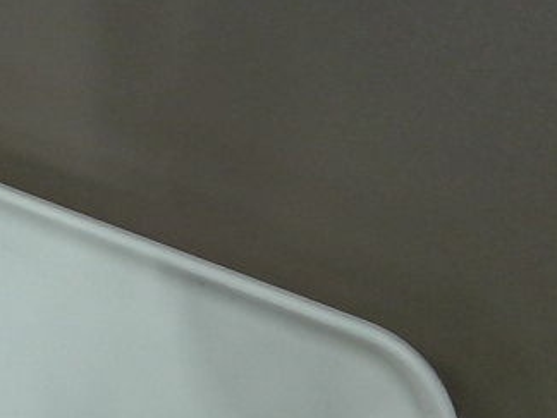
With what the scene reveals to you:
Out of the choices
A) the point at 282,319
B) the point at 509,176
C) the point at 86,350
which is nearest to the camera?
the point at 509,176

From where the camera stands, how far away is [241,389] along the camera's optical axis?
0.233 metres

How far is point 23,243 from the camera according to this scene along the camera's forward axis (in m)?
0.246

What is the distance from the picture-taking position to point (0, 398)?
25.9cm

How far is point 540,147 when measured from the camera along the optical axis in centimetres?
20.1

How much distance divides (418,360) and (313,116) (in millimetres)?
70

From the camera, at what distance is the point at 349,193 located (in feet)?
0.709

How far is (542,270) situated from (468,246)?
0.061 ft

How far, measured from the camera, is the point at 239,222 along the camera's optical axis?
0.227m

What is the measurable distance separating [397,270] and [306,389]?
44 mm

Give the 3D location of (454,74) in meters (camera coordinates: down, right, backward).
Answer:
(-0.033, 0.043, -0.204)

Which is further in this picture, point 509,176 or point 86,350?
point 86,350

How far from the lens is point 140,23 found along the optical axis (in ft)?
0.740

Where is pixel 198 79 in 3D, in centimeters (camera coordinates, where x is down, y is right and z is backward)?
(-3.6, -2.2, -22.3)

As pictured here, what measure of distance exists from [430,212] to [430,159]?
0.54 inches

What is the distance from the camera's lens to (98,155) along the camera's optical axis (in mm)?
236

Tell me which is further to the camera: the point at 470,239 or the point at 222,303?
the point at 222,303

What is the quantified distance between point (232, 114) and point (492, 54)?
0.068m

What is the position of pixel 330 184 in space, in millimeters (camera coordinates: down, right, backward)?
(-6, 14, -217)

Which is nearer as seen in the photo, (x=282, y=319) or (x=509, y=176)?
(x=509, y=176)

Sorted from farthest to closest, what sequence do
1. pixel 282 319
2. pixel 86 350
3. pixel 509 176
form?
1. pixel 86 350
2. pixel 282 319
3. pixel 509 176

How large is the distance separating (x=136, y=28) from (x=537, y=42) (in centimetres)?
10.5

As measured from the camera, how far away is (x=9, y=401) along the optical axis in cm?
25.8
